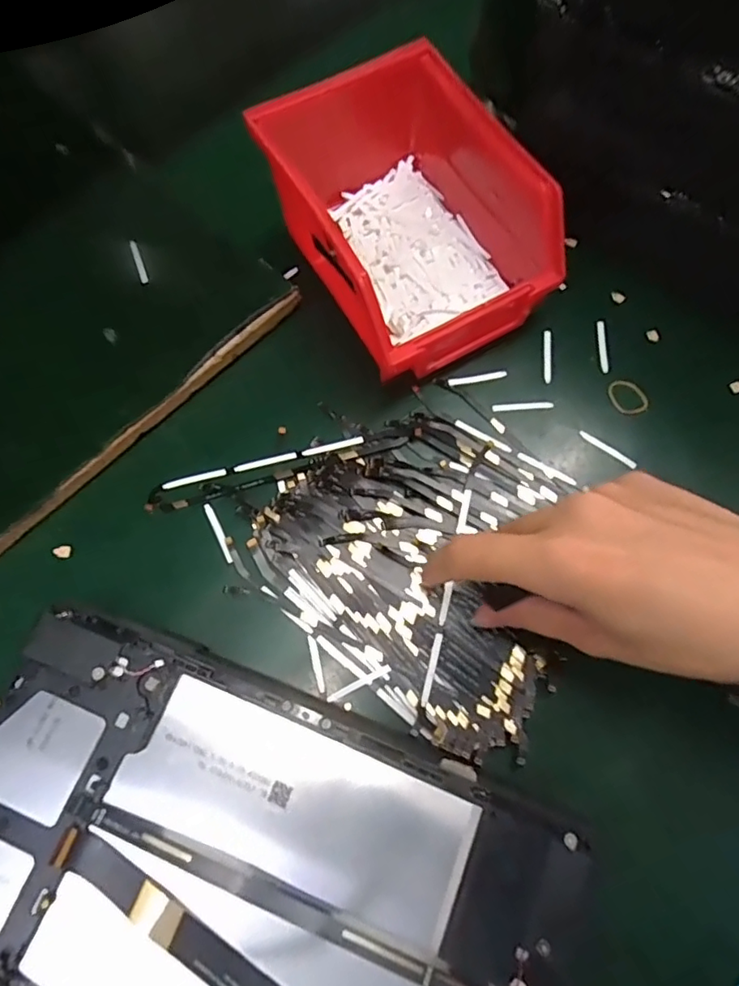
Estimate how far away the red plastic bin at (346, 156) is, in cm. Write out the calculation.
Edges: (350, 68), (493, 341)
True span: about 16.3 cm
Span in the image = sqrt((493 - 350)^2 + (341 - 68)^2) = 308 px
Focal length: about 570 px
Distance = focal length * true span / span in the image = 570 * 16.3 / 308 = 30.2 cm
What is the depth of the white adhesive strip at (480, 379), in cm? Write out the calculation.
Edges: (447, 383), (507, 374)
True span: about 3.2 cm
Span in the image = sqrt((507 - 447)^2 + (383 - 374)^2) = 61 px
Distance = focal length * true span / span in the image = 570 * 3.2 / 61 = 29.9 cm
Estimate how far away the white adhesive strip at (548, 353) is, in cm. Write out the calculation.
Edges: (547, 329), (547, 384)
True span: about 3.0 cm
Span in the image = 384 - 329 = 55 px
Distance = focal length * true span / span in the image = 570 * 3.0 / 55 = 31.1 cm
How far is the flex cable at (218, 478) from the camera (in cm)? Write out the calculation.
Edges: (146, 503), (362, 447)
True span: about 11.4 cm
Span in the image = sqrt((362 - 146)^2 + (503 - 447)^2) = 223 px
Distance = focal length * true span / span in the image = 570 * 11.4 / 223 = 29.1 cm
